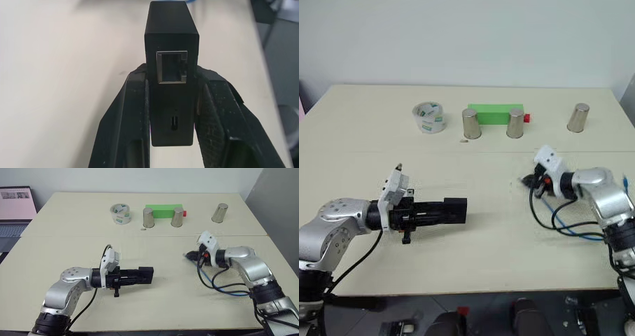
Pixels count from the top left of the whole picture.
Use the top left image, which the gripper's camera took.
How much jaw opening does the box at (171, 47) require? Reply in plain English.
Best guess: 0.018 m.
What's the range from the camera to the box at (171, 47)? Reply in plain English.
Maybe 0.078 m.
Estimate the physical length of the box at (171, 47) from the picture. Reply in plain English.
Around 0.069 m, longest side.
